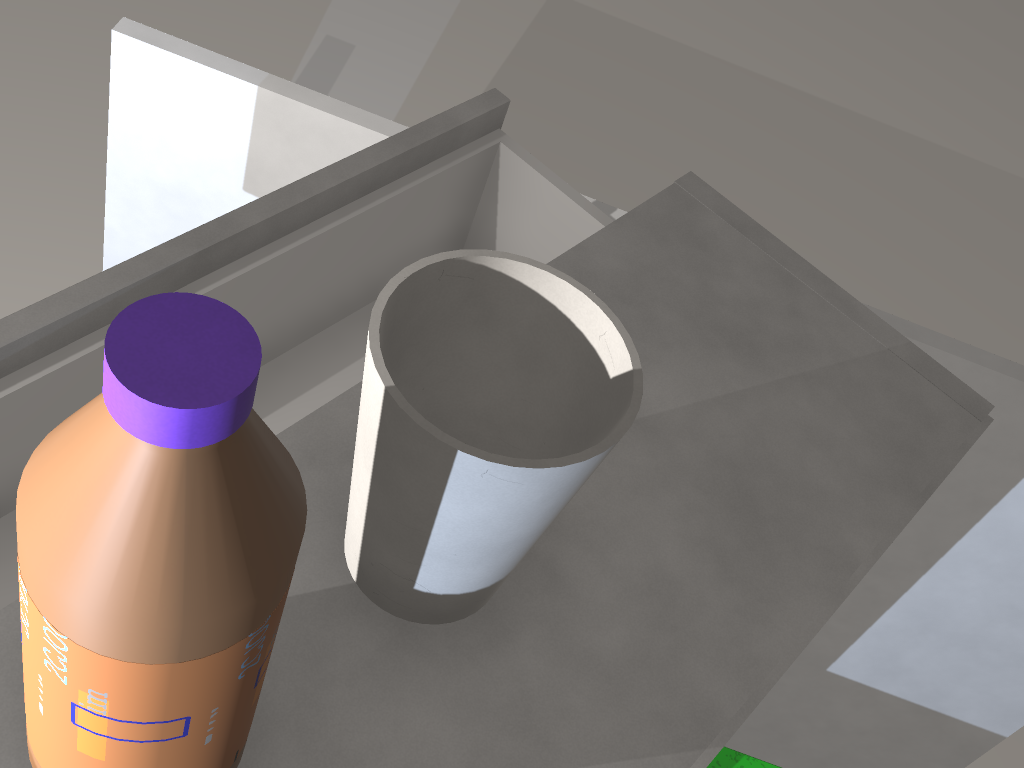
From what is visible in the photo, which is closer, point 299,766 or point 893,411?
point 299,766

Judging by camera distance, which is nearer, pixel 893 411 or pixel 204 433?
pixel 204 433

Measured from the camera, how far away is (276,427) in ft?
1.97

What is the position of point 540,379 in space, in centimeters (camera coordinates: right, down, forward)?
(0.9, -0.2, 40.4)

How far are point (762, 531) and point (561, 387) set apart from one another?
5.30 inches

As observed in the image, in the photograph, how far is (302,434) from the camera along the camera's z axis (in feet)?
1.49

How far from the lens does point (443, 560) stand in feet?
1.24

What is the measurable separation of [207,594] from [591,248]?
1.119ft

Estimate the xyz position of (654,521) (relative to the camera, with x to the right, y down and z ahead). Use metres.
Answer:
(0.056, 0.054, 0.475)

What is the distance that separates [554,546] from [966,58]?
3.63 meters

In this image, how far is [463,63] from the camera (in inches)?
115.26

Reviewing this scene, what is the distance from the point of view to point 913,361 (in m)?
0.58

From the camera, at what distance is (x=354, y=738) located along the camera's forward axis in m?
0.39

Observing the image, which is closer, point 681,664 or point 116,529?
point 116,529

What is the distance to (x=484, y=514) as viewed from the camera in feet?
1.15

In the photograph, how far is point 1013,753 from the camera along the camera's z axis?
209.7 cm

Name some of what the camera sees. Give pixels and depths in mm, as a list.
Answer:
- bottle (156, 549): 252 mm

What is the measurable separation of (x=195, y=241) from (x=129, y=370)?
0.30 m
